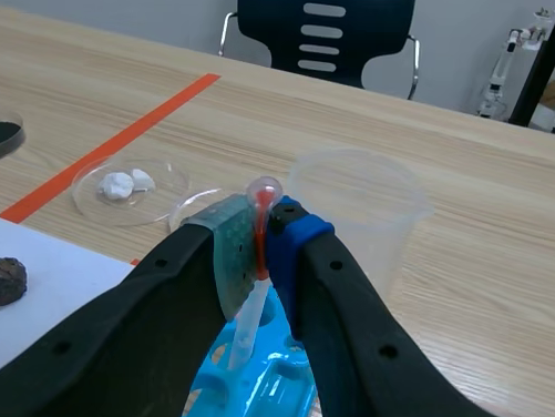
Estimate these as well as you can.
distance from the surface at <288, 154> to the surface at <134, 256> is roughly 7 inches
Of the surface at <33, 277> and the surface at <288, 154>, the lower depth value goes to the surface at <33, 277>.
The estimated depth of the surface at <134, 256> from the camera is 12 inches.
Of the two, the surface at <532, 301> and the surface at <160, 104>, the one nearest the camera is the surface at <532, 301>.
